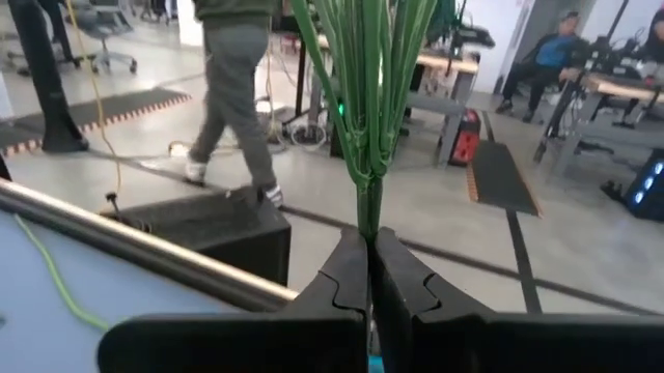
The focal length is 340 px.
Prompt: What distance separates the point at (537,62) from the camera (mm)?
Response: Somewhere near 3914 mm.

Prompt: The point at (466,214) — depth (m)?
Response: Approximately 2.226 m.

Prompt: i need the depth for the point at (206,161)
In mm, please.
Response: Looks like 2146 mm.

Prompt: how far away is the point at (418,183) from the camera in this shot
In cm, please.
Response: Roughly 253.4 cm.

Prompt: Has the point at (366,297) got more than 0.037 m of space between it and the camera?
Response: yep

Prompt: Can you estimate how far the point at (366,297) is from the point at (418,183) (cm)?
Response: I get 254.4 cm.

